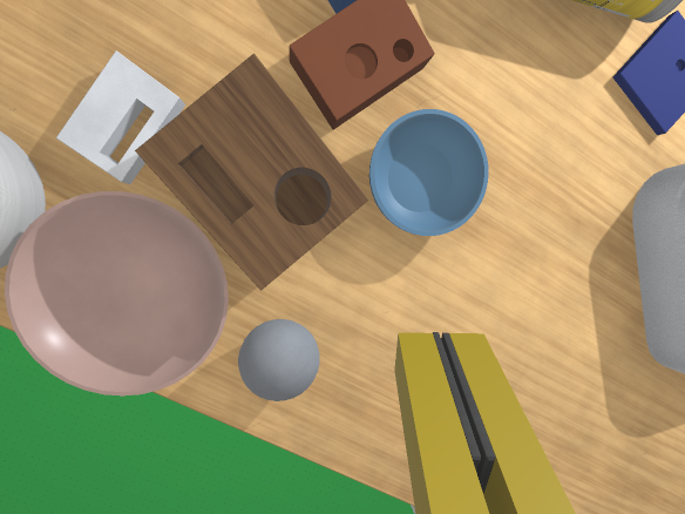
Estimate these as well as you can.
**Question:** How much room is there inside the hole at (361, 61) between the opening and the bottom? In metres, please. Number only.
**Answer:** 0.005

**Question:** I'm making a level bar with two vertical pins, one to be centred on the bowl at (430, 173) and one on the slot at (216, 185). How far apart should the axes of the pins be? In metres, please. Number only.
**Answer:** 0.166

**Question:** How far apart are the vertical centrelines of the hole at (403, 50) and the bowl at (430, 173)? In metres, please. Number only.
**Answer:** 0.099

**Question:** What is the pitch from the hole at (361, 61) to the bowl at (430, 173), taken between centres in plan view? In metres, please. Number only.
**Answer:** 0.104

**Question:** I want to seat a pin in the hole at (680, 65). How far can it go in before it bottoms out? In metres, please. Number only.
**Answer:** 0.003

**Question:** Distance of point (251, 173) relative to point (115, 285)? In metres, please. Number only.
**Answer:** 0.162

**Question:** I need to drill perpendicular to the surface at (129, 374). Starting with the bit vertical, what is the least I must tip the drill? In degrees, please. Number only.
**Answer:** 52

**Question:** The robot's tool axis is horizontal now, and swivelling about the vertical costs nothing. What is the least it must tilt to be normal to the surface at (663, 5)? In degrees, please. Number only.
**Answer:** 20

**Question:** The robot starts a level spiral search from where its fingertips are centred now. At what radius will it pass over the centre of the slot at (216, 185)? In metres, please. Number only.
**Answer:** 0.108

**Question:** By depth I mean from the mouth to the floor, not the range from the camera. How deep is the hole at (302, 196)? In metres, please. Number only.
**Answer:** 0.033

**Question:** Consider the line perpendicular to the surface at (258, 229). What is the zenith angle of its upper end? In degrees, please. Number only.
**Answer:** 0

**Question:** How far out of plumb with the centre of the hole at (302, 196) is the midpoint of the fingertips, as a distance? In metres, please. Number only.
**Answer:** 0.064

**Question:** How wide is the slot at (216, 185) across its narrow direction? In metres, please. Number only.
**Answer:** 0.021

